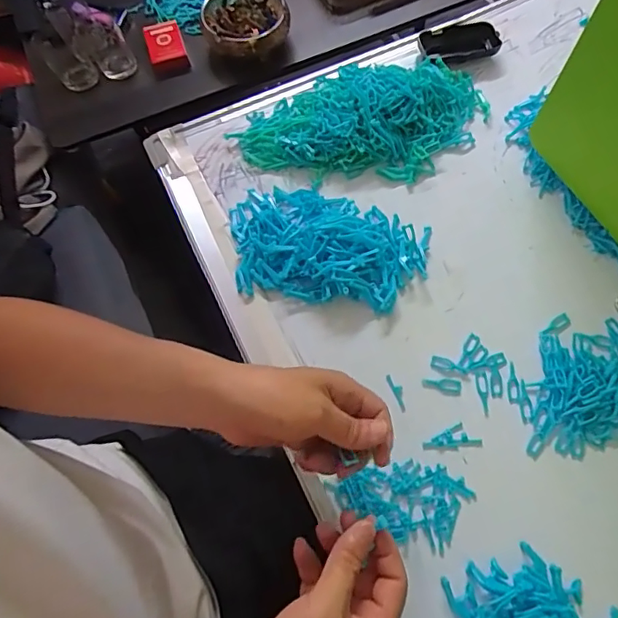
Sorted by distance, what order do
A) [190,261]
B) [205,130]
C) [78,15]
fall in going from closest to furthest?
[205,130] → [78,15] → [190,261]

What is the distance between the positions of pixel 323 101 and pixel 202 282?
0.560 metres

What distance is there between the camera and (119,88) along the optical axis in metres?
0.850

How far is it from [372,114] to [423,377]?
0.988 feet

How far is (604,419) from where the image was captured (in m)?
0.481

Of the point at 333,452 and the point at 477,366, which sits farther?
the point at 477,366

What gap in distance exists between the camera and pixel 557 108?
0.486 m

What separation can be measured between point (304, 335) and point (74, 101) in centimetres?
62.3

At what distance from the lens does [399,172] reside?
579 millimetres

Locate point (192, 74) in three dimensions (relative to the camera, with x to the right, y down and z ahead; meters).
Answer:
(-0.193, -0.394, 0.828)

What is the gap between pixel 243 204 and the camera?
58.7cm

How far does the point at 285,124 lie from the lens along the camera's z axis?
59.5 centimetres

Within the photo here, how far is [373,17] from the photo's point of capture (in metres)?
0.821

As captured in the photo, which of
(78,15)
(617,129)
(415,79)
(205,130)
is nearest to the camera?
(617,129)

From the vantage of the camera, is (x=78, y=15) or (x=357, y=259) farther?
(x=78, y=15)

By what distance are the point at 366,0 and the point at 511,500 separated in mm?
793

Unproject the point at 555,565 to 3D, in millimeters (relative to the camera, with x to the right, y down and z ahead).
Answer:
(217, 220, 455)

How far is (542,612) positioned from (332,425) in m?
0.241

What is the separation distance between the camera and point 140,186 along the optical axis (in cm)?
125.9

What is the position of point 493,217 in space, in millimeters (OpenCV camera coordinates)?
(217, -108, 565)

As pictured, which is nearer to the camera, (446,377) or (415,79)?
(446,377)

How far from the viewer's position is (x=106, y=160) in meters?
1.290

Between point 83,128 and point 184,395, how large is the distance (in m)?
0.599
